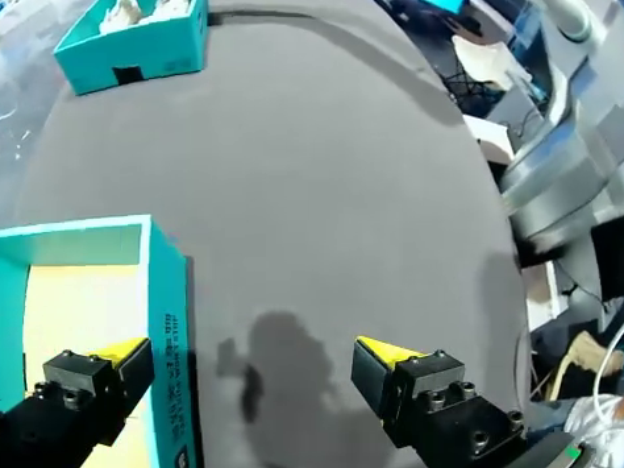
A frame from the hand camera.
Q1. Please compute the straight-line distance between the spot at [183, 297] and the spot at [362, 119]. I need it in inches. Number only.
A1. 16.9

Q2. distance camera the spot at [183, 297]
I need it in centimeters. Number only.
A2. 30.7

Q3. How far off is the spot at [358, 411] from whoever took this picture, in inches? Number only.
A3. 12.3

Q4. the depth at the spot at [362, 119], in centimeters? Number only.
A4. 49.1

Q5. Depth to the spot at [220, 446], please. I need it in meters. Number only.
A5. 0.261

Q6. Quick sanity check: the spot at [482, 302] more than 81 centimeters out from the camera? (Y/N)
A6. N

